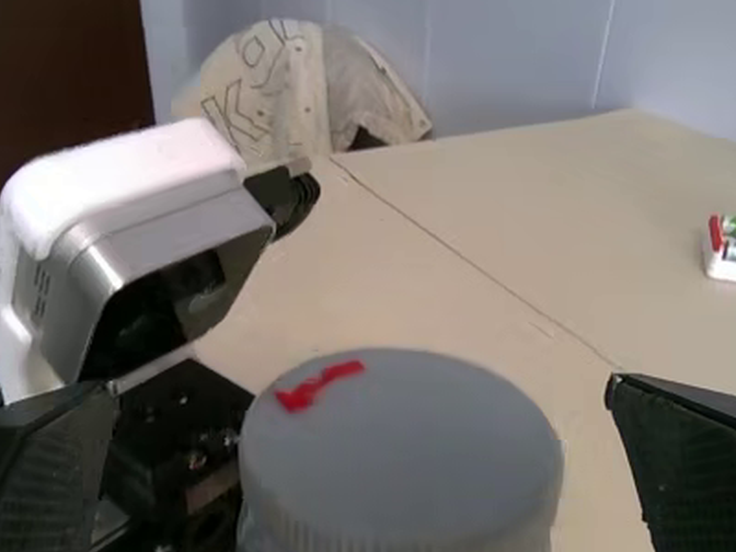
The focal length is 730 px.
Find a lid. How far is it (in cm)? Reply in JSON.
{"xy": [400, 444], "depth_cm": 9.6}
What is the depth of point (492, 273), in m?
0.49
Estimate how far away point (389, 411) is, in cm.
10.2
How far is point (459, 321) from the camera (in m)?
0.45
